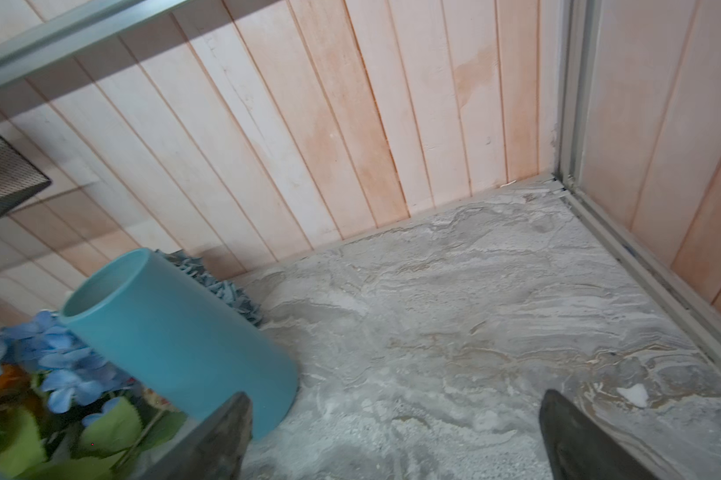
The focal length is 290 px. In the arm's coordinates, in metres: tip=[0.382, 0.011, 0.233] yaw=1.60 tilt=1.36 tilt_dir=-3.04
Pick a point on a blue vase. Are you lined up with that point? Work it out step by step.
Blue vase: pixel (140, 312)
Spot straight below the gripper: below the image
Offset right in the image ~ -0.200 m
Offset up in the image ~ 0.096 m
Image right, in the arm's axes = (cos(yaw), sin(yaw)) = (cos(1.60), sin(1.60)) = (-0.029, 1.000)
Image up, in the arm's axes = (-sin(yaw), cos(yaw)) = (-1.000, -0.029)
Move = offset right * image right + offset up * image up = -0.200 * (-0.029, 1.000) + 0.096 * (-1.000, -0.029) = (-0.090, -0.203) m
New position = tip + move = (0.382, 0.011) + (-0.090, -0.203) = (0.292, -0.192) m
Length of the move = sqrt((-0.090)**2 + (-0.203)**2) = 0.222 m
Lined up (within 0.02 m)? 0.222 >= 0.02, so no
